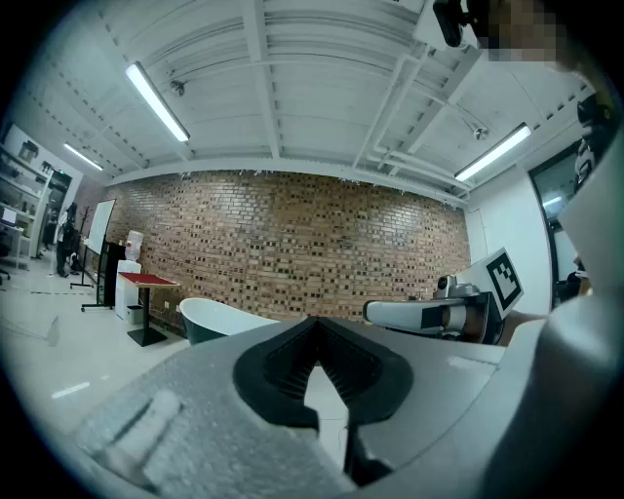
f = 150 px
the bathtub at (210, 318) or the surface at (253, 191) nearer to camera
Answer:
the bathtub at (210, 318)
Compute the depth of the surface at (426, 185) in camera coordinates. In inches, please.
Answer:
Maybe 79.8in.
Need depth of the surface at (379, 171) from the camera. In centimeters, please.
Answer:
Approximately 198.9cm.
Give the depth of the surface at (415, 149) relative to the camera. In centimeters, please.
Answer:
Looks like 142.9cm.
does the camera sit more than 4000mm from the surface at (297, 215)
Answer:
no
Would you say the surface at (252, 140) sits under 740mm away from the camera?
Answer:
no
